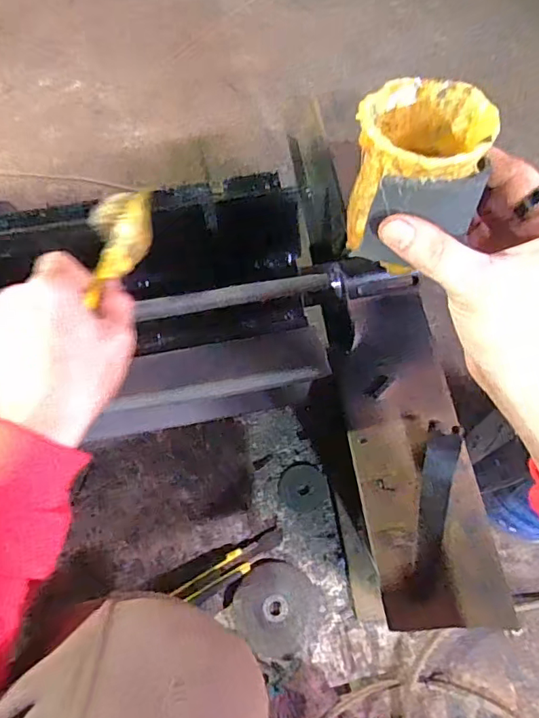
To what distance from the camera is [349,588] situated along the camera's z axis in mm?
599

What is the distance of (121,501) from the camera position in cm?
65.1

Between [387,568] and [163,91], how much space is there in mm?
887

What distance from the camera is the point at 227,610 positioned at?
587 millimetres

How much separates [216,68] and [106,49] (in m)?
0.22

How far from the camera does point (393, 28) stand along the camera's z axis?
3.155ft

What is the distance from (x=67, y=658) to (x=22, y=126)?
931 millimetres

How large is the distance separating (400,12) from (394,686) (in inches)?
44.00

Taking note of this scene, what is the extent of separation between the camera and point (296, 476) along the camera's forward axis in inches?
25.95

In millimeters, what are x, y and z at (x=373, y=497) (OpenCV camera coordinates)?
(90, 120, 447)

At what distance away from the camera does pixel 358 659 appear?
57.2cm

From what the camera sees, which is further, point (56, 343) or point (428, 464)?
point (428, 464)

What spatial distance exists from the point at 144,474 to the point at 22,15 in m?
0.95

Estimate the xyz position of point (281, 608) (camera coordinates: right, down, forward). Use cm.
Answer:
(1.4, 28.5, 59.0)

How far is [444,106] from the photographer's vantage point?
24.6cm

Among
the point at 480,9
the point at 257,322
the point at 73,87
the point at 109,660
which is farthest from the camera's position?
the point at 480,9

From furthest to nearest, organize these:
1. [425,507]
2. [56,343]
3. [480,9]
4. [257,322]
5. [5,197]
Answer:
1. [480,9]
2. [5,197]
3. [257,322]
4. [425,507]
5. [56,343]

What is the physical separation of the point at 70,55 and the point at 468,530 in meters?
1.05

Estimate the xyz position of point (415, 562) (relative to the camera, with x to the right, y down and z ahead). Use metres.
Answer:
(0.119, 0.167, 0.423)

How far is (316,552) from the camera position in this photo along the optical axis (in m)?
0.62

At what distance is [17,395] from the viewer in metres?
0.29

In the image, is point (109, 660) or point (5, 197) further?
point (5, 197)

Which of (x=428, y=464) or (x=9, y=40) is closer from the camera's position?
(x=428, y=464)
